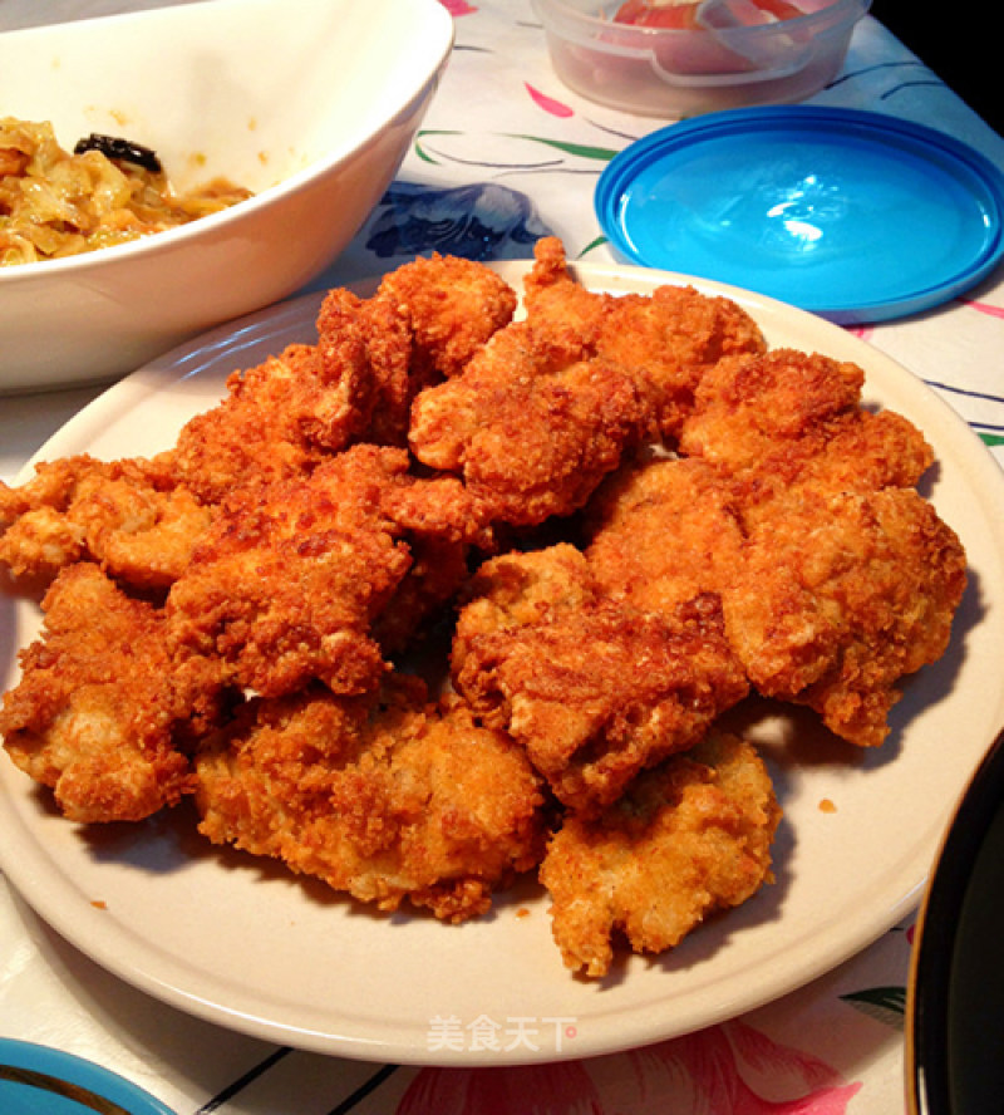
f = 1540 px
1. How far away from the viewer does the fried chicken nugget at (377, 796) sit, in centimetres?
34.7 cm
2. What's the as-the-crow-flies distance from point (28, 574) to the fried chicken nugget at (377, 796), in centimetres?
11.7 cm
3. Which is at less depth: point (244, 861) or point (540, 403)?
point (244, 861)
